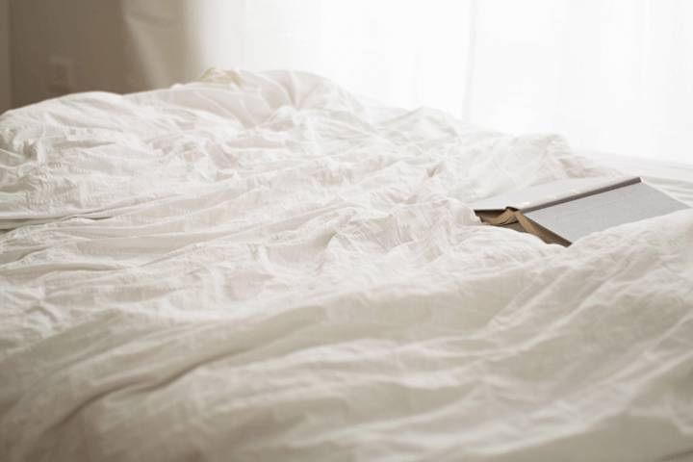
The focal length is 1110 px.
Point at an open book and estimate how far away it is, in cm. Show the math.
Location: (576, 206)
Edges: (477, 214), (687, 206)
Apparent size = sqrt((687 - 477)^2 + (214 - 206)^2) = 210 px
Physical size ≈ 24.0 cm
Depth = focal length * physical size / apparent size = 1110 * 24.0 / 210 = 126.9 cm
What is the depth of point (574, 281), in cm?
104.8
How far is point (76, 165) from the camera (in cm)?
144.2
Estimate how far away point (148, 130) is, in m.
1.68
